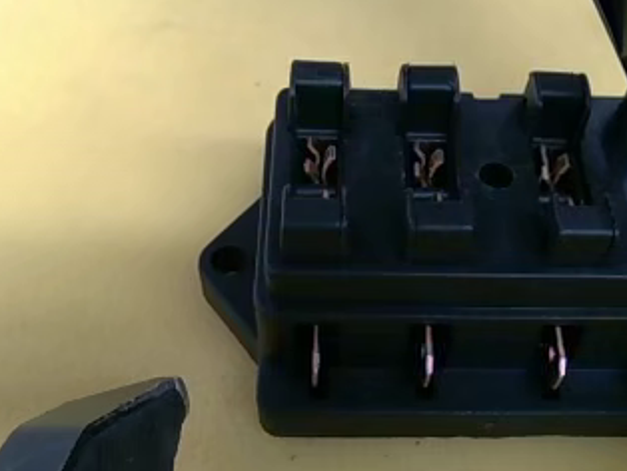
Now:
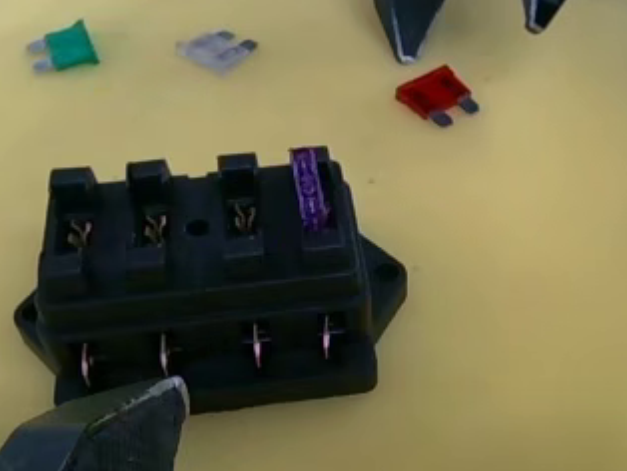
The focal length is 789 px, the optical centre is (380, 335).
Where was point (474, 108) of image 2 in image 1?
out of view
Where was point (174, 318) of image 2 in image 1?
[458, 307]
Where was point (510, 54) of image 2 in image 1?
out of view
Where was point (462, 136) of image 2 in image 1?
out of view
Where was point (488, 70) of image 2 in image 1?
out of view
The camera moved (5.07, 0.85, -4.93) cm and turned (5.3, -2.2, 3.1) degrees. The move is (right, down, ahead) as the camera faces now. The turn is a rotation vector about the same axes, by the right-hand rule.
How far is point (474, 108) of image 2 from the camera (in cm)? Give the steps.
Match in image 1: out of view, so can't triangulate
Estimated depth ≈ 21.5 cm
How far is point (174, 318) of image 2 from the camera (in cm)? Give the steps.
Match in image 1: (458, 307)
Lens distortion: small
With the camera's turn undone = (458, 307) rotated by (-5.3, 2.2, -3.1) degrees = (489, 375)
Disparity in x = 489 - 174 = 315 px
Pixels from centre = 489 - 380 = 109 px
Depth = (focal length · move right - pixels from centre · move ahead) / disparity = (789 · 5.07 - 109 · (-4.93)) / 315 = (4000.23 - (-537.37)) / 315 = 4537.6 / 315 = 14.4 cm
